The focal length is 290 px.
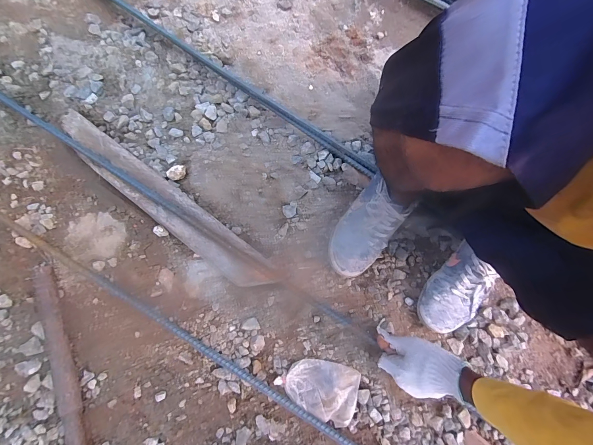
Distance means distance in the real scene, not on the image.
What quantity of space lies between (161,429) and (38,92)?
799mm

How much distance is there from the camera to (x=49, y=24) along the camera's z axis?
71.0 centimetres

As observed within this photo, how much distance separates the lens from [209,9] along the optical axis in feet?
2.422

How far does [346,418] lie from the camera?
20.31 inches

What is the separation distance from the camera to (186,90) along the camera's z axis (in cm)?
68.4

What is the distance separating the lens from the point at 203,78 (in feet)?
2.265

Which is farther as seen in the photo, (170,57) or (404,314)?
(170,57)

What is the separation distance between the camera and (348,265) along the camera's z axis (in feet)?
1.874

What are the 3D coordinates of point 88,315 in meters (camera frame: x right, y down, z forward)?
(-0.409, 0.183, 0.565)

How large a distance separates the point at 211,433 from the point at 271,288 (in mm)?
275

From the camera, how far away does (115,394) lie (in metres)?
0.527

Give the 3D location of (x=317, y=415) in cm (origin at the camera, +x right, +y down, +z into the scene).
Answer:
(3.8, 34.5, 51.3)

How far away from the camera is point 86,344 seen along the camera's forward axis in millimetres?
552

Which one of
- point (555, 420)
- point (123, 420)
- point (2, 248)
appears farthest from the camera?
point (2, 248)

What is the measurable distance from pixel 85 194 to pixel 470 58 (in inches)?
28.87

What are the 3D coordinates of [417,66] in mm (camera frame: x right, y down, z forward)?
(76, -98, 181)

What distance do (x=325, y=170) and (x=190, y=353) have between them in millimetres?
467

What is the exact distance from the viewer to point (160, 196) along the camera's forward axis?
587 mm

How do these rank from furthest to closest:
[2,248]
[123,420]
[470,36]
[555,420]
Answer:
[2,248], [123,420], [555,420], [470,36]

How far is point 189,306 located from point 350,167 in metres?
0.444

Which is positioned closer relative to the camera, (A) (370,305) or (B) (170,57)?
(A) (370,305)

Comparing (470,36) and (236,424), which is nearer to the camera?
(470,36)

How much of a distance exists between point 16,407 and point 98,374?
147 millimetres
